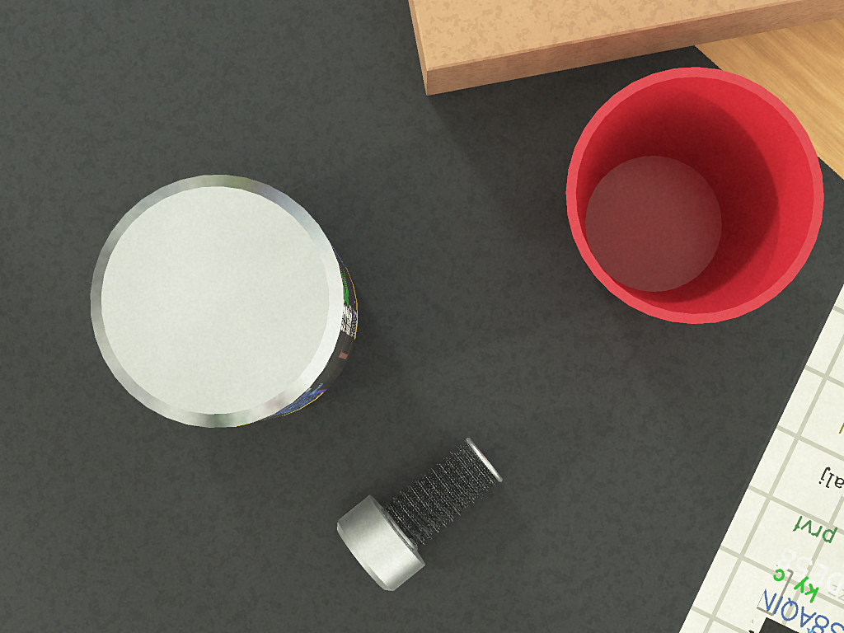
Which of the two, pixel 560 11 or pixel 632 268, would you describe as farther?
pixel 632 268

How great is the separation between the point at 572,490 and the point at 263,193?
0.17 meters

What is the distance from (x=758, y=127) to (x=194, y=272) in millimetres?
183

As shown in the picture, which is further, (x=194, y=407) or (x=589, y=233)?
(x=589, y=233)

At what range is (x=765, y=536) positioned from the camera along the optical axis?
1.39 metres

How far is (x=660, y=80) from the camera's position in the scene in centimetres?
48.3

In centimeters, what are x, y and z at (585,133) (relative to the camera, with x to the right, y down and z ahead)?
(5.0, -5.5, 48.2)

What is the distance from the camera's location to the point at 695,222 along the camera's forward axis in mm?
567

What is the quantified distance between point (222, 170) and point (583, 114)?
131mm

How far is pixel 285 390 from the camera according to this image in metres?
0.46

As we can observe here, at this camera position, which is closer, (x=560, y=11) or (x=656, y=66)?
(x=560, y=11)

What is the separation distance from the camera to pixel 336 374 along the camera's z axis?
0.55m

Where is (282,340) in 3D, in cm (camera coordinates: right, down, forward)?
(-4.0, 0.7, 45.9)

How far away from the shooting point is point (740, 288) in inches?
19.85

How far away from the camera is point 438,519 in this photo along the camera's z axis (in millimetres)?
543

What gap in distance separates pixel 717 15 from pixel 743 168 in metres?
0.05

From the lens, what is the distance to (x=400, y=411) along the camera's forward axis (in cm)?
56.8

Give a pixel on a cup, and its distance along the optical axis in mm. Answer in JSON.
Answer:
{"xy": [695, 195], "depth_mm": 567}
